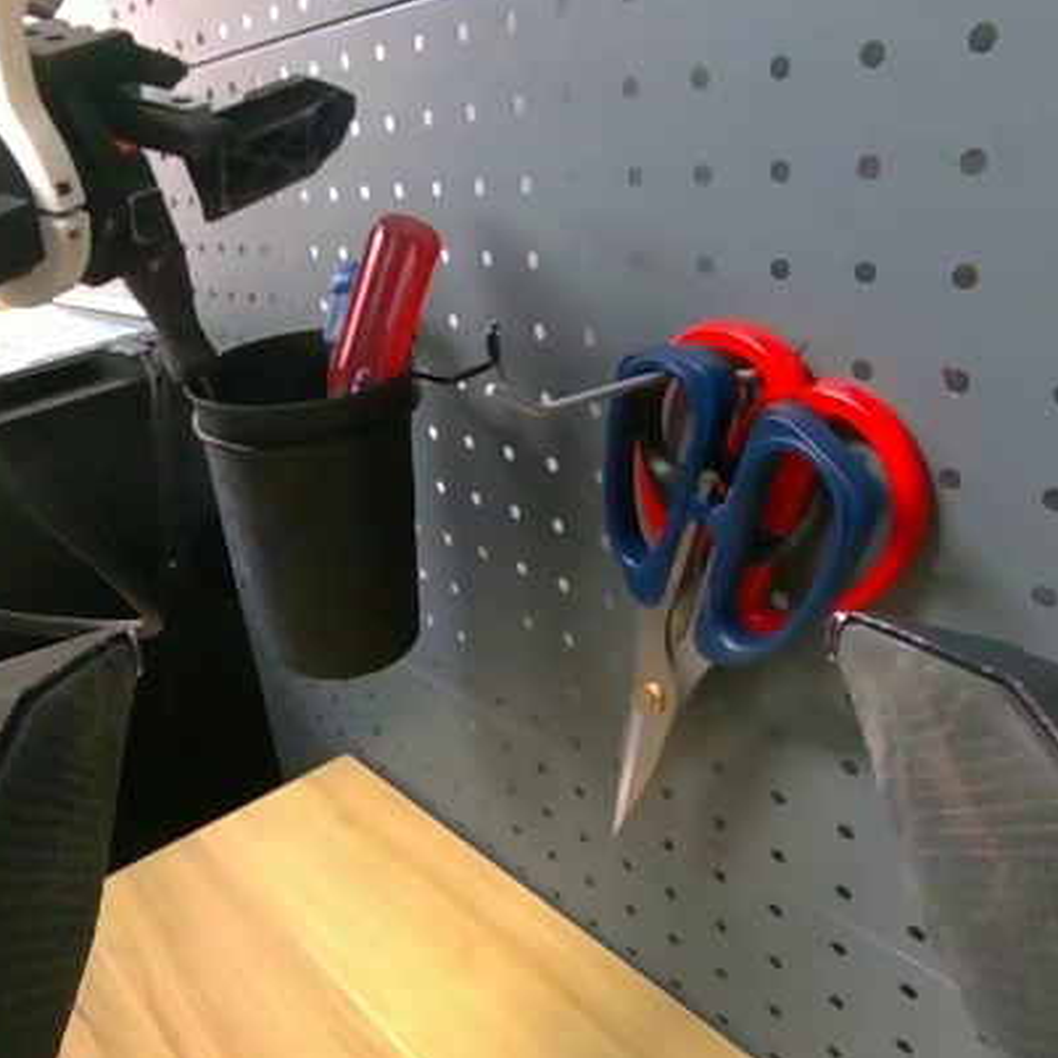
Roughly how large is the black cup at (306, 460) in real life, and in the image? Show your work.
Actual size ≈ 13.1 cm
Edge pixels: (306, 333), (306, 674)
Size in the image = 674 - 333 = 341 px
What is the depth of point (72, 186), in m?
0.27
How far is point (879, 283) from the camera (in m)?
0.24
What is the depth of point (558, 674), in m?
0.42
